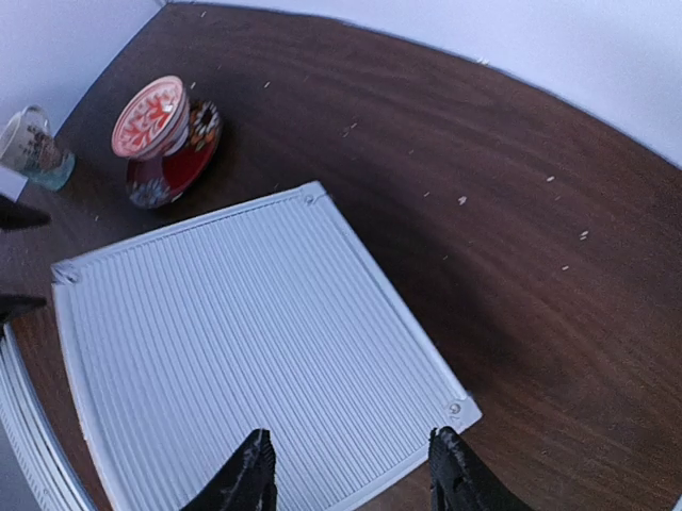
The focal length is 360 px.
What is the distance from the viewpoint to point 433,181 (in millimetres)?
314

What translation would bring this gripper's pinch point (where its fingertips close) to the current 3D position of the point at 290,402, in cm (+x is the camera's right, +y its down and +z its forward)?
(-3.3, 3.0, 9.9)

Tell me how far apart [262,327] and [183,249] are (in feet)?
0.253

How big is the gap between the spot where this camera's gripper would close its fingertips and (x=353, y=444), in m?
0.106

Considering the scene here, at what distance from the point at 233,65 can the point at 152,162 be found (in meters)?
0.176

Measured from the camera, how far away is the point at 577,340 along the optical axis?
241mm

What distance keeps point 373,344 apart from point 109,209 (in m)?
0.422

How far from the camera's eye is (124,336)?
0.183 meters

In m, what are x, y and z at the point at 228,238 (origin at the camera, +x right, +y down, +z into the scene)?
(-0.080, -0.010, 0.237)

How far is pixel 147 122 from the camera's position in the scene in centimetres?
40.6

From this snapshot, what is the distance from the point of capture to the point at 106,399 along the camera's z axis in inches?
6.35

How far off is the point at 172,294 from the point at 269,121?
0.253 m

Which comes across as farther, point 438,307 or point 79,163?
point 79,163

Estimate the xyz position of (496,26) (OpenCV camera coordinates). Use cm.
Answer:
(15.0, -22.8, 29.2)

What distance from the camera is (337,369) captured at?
205mm

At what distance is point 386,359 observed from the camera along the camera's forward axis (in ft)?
0.696

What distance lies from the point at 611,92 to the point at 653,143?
0.228 ft

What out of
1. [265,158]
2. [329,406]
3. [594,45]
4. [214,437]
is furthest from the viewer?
[265,158]

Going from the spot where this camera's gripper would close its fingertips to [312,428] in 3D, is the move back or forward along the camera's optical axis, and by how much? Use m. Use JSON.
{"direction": "forward", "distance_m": 0.094}

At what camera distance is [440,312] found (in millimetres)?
279

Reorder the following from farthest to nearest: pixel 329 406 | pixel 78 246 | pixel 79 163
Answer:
pixel 79 163
pixel 78 246
pixel 329 406

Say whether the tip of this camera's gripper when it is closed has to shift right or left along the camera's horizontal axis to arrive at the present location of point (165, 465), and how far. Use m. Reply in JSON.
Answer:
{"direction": "left", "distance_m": 0.098}

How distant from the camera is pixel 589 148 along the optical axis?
0.925 ft

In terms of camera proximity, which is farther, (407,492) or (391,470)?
(407,492)

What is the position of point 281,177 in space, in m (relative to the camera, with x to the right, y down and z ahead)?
(-0.065, -0.077, 0.358)

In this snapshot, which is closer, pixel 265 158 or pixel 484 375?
pixel 484 375

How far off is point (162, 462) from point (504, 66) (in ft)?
1.485
